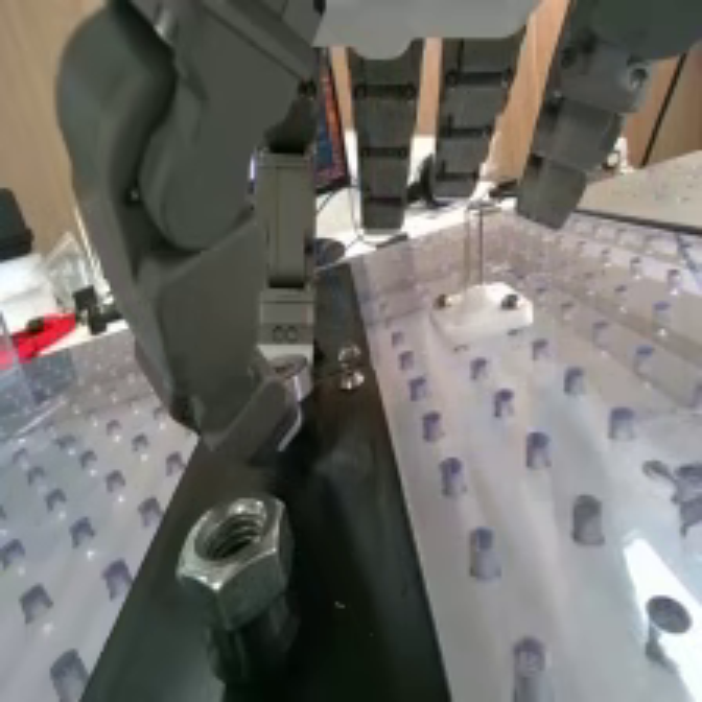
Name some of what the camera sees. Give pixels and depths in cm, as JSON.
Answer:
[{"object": "bearing", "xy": [293, 374], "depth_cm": 14.0}, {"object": "black strip", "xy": [352, 587], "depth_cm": 8.7}, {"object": "white block", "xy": [484, 318], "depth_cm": 18.8}, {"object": "hex nut", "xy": [220, 587], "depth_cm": 7.0}]

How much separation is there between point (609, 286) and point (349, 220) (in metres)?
0.961

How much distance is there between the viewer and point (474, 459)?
0.405 ft

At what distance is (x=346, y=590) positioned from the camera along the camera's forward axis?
0.284 ft

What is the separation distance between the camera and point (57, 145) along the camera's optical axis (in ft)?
8.033

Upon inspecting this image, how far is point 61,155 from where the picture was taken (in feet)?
8.066

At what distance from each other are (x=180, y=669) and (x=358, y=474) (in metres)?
0.054

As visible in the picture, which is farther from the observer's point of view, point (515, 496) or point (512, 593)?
point (515, 496)

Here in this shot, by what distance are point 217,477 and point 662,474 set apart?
0.120 metres

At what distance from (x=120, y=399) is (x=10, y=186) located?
9.793 ft

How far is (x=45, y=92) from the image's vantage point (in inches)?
94.07

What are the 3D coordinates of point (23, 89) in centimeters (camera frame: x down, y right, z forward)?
(-109.4, -185.0, 237.7)

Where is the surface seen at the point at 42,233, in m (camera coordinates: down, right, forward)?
(-0.520, -1.860, 2.527)

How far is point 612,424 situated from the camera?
0.391 feet

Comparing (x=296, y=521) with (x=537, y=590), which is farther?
(x=296, y=521)

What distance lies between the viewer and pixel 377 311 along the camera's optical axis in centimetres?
25.4

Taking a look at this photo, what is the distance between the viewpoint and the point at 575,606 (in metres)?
0.081

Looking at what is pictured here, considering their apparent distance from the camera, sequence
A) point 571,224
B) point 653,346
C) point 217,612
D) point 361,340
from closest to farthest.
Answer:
point 217,612 < point 653,346 < point 361,340 < point 571,224
